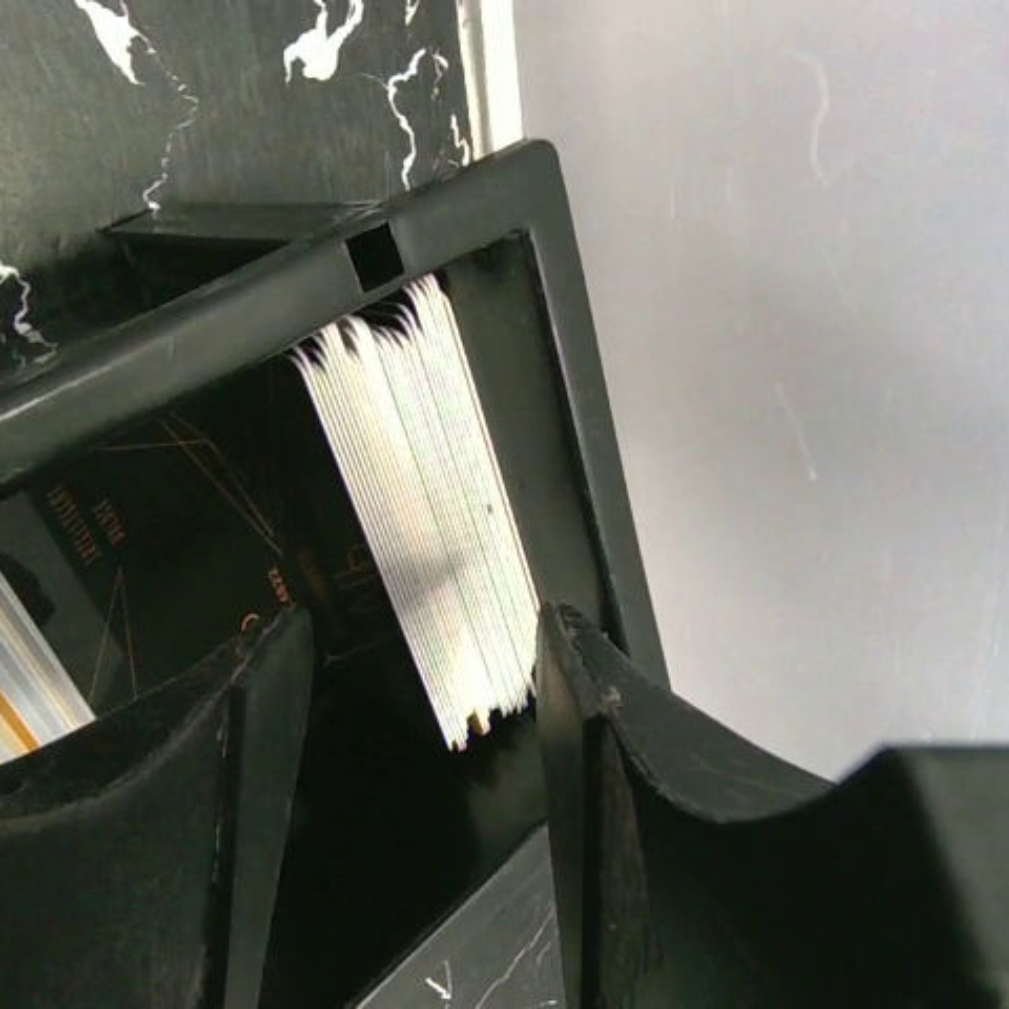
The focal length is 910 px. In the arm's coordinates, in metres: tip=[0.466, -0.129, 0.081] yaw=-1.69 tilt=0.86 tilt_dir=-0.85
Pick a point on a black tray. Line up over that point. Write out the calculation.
Black tray: pixel (97, 389)
Spot straight below the gripper: (348, 586)
Offset right in the image ≈ -0.051 m
Offset up in the image ≈ 0.043 m
Image right, in the arm's axes = (cos(yaw), sin(yaw)) = (cos(-1.69), sin(-1.69)) = (-0.119, -0.993)
Image up, in the arm's axes = (-sin(yaw), cos(yaw)) = (0.993, -0.119)
Move = offset right × image right + offset up × image up = -0.051 × (-0.119, -0.993) + 0.043 × (0.993, -0.119) = (0.049, 0.046) m
New position = tip + move = (0.466, -0.129) + (0.049, 0.046) = (0.515, -0.083) m
Distance to move = √(0.049² + 0.046²) = 0.067 m
Already lined up (within 0.02 m)? 0.067 ≥ 0.02, so no
